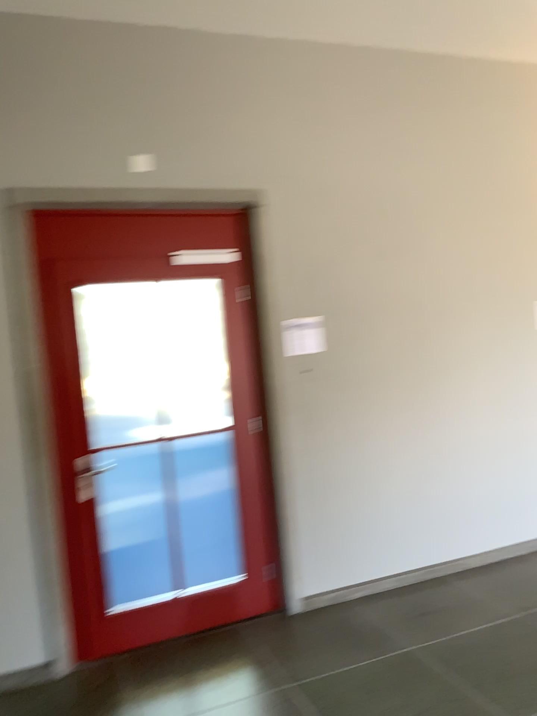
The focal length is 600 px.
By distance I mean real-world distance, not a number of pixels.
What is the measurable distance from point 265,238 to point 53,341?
131 centimetres

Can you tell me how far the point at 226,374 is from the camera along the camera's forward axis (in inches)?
136

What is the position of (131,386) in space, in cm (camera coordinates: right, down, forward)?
(-74, 20, 326)

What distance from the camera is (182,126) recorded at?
10.8 ft

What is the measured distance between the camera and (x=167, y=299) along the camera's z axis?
11.0 ft

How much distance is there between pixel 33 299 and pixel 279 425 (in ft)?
4.94

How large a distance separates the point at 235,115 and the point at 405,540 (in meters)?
2.78

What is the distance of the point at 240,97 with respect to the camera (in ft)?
11.2

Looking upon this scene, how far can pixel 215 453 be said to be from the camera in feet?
11.2

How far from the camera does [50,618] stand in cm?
305

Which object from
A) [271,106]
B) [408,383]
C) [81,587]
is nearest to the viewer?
[81,587]

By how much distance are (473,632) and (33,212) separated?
3.09 metres

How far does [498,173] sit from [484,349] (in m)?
1.20

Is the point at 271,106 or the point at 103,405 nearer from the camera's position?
the point at 103,405

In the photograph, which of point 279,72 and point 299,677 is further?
point 279,72

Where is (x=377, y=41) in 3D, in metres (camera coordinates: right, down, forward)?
(0.68, -1.90, 3.69)

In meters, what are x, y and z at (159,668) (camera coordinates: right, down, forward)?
(-0.53, 1.57, 2.95)

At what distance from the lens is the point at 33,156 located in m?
3.04

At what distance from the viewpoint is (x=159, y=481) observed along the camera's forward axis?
3.30 meters

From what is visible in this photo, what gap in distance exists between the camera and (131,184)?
319 centimetres

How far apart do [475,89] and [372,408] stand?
225cm

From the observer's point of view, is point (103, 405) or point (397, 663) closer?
point (397, 663)

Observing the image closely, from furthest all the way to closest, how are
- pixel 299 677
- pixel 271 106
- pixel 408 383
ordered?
1. pixel 408 383
2. pixel 271 106
3. pixel 299 677
